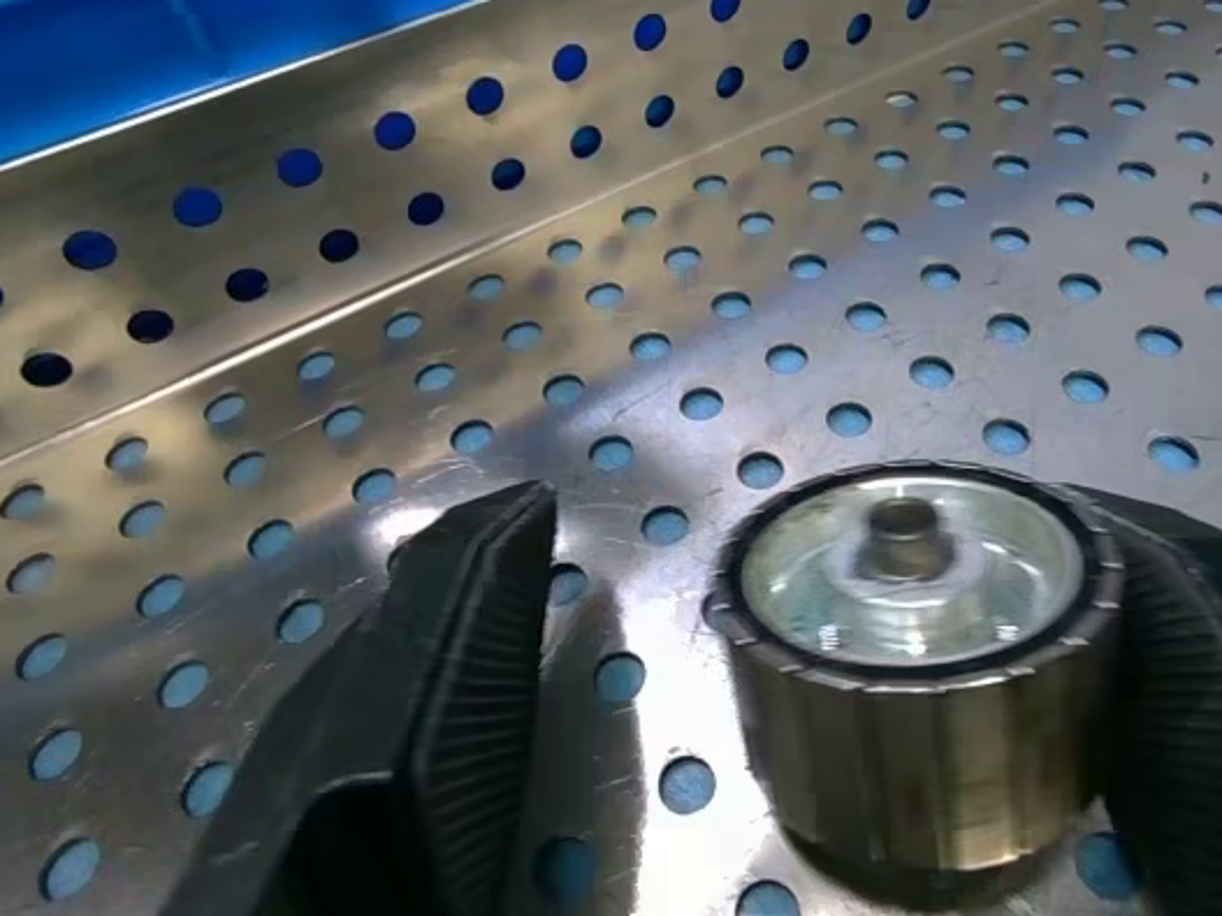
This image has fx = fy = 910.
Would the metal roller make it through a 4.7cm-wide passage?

Yep.

